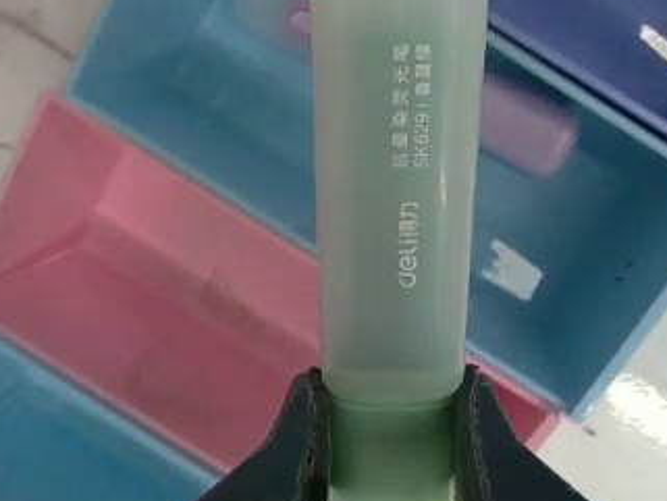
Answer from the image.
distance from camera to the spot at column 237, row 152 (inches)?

10.5in

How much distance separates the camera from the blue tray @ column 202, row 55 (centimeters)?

28.4cm

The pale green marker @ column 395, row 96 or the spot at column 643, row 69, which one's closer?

the pale green marker @ column 395, row 96

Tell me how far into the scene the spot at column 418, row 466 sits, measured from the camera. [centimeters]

12.0cm

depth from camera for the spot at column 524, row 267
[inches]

11.0in

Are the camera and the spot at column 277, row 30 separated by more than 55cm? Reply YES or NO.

NO

